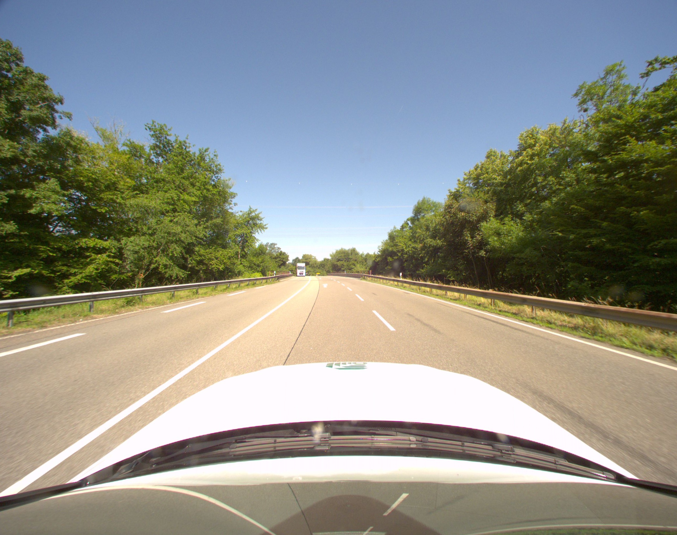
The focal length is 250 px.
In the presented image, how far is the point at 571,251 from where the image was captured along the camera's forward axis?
8.84 meters

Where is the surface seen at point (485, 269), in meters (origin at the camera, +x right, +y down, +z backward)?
(11.29, 0.25, -20.11)

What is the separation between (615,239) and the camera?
822cm

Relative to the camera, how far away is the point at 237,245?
37.1 m

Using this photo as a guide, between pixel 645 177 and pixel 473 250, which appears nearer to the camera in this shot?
pixel 645 177

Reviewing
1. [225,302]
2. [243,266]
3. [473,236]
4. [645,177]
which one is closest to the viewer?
[645,177]

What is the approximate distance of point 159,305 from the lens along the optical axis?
426 inches

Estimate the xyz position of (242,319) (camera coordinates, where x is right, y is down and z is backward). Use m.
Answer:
(-3.08, 1.62, -7.76)

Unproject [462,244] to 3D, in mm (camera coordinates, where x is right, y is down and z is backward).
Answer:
(9362, -1649, -19872)

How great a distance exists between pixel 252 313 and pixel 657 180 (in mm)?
13763

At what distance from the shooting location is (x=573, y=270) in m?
11.2

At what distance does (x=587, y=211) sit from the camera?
10.1m

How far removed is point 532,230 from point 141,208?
26125mm

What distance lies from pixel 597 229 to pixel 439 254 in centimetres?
1687

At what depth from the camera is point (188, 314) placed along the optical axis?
882 centimetres

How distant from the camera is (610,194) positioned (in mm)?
8334

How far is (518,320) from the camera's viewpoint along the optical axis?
23.5 feet

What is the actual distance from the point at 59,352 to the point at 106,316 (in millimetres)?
4409

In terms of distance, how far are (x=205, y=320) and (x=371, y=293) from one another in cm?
981

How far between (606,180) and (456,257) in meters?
12.4

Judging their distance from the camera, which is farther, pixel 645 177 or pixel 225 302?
pixel 225 302

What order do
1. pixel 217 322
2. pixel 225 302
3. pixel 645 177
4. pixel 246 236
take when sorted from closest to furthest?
pixel 217 322 → pixel 645 177 → pixel 225 302 → pixel 246 236

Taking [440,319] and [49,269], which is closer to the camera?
[440,319]
